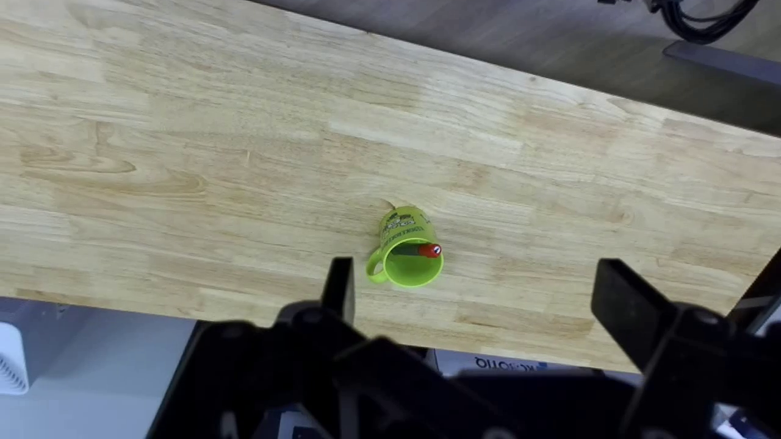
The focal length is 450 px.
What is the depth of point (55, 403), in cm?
114.3
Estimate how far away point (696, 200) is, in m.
0.723
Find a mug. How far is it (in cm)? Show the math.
Location: (410, 272)
Opposite edges: (402, 286), (412, 207)
Size in pixels = √((412 − 402)² + (286 − 207)²) = 80 px
Actual size ≈ 12.1 cm
Depth = focal length × actual size / size in pixels = 450 × 12.1 / 80 = 68.1 cm
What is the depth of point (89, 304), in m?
0.742
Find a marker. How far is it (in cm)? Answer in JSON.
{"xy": [429, 250], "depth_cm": 60.7}
